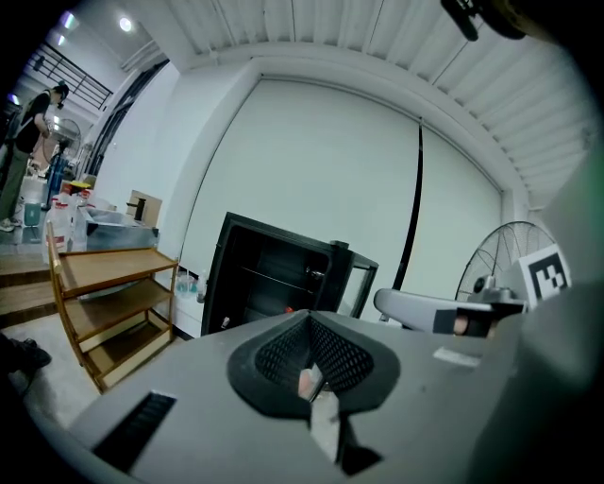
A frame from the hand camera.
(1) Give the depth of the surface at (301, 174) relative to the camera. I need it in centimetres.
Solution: approx. 96.7 cm
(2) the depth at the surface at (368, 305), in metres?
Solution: approx. 0.945 m
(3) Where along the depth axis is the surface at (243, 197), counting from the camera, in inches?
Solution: approx. 38.1 in
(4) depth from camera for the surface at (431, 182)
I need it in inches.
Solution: approx. 37.3 in
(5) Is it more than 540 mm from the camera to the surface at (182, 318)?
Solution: yep
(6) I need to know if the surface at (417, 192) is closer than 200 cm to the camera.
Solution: yep
